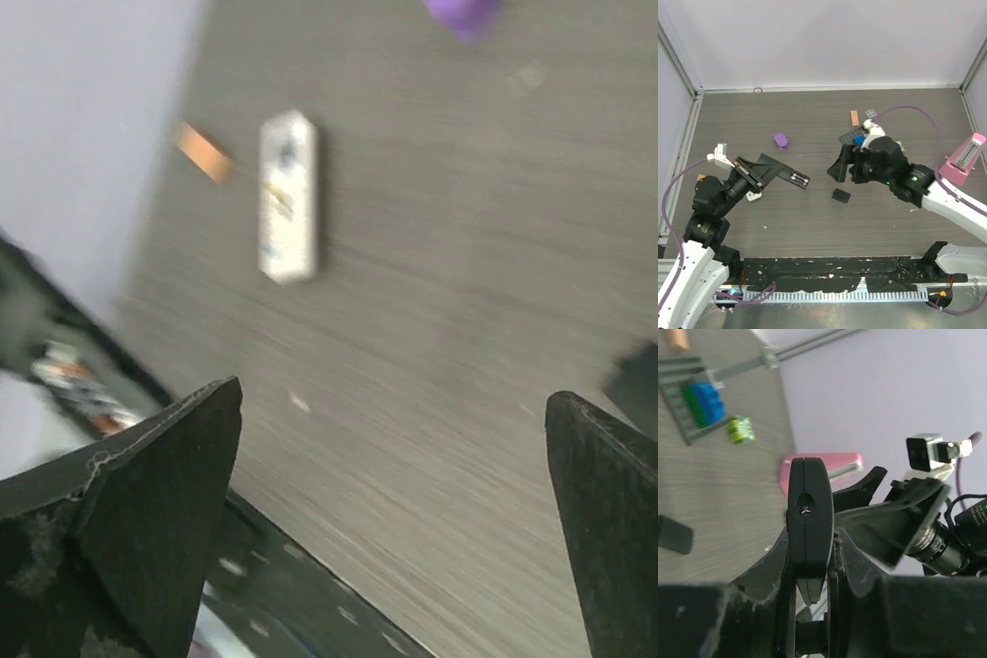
As for the point at [120, 178] and the remote at [288, 206], the farther away is the point at [120, 178].
From the point at [415, 140] to the remote at [288, 206] it is 118 mm.
The picture puts the point at [516, 514] at a depth of 346 mm.
The point at [516, 514] lies at a distance from the point at [67, 522] of about 318 mm.
From the look of it, the point at [356, 461] is 438 mm from the camera.
